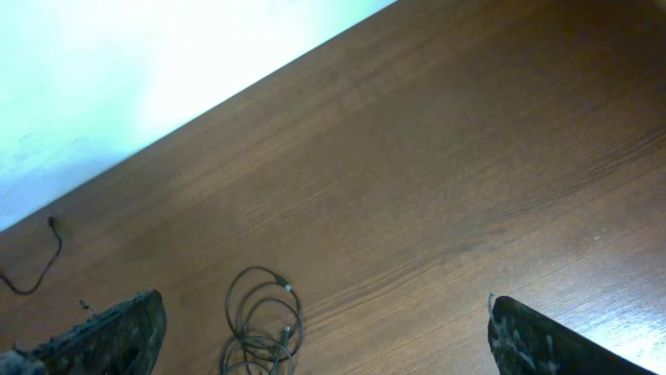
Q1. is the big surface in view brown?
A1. Yes, it's brown with a wood-like grain.

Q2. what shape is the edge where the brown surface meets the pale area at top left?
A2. It's a straight diagonal line.

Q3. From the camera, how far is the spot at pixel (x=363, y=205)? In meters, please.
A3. approximately 0.517 m

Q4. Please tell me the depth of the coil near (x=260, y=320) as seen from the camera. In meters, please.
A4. approximately 0.504 m

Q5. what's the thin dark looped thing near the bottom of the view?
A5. a cable

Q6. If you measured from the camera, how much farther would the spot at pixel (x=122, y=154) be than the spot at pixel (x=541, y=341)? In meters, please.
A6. approximately 0.541 m

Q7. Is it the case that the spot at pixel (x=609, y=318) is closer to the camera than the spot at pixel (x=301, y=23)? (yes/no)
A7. yes

